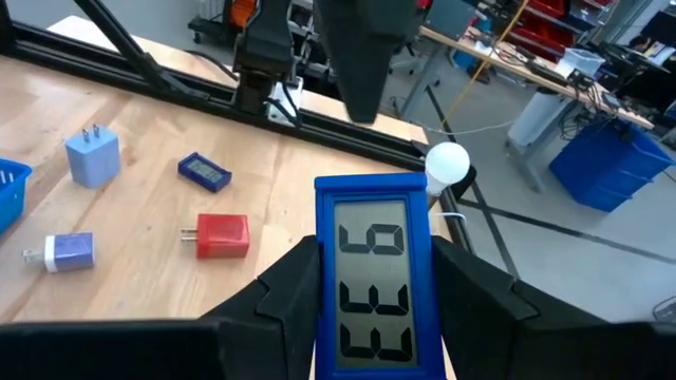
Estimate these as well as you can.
1. what's the real distance the screen at (372, 277) to the spot at (507, 222)
[a] 243cm [b] 990cm [c] 491cm
a
2. Distance from camera to the screen at (372, 277): does it exceed 4.2cm?
[a] No [b] Yes
b
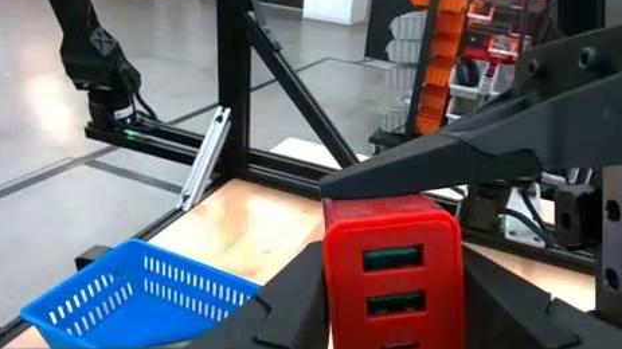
3. what's the real distance the block at (394, 306) to the spot at (132, 248)
[a] 54cm [b] 110cm [c] 77cm [d] 38cm
d
4. Distance from camera to the block at (394, 306): does it exceed 13cm?
[a] No [b] Yes
a
